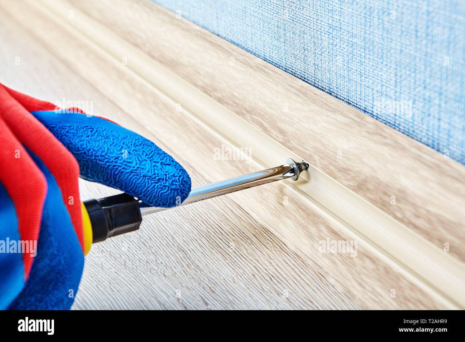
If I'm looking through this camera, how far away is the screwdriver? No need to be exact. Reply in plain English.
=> From the lens, the screwdriver is about 325 mm away.
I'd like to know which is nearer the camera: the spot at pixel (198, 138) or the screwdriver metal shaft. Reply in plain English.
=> When the spot at pixel (198, 138) and the screwdriver metal shaft are compared by distance to the camera, the closer is the screwdriver metal shaft.
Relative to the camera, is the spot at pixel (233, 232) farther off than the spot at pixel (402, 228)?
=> yes
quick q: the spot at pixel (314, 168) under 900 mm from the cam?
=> yes
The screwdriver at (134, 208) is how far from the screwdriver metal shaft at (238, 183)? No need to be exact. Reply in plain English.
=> The distance separating the screwdriver metal shaft at (238, 183) and the screwdriver at (134, 208) is roughly 78 mm.
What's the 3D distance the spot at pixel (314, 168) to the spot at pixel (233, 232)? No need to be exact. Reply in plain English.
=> A string stretched from the spot at pixel (314, 168) to the spot at pixel (233, 232) would measure 66 mm.
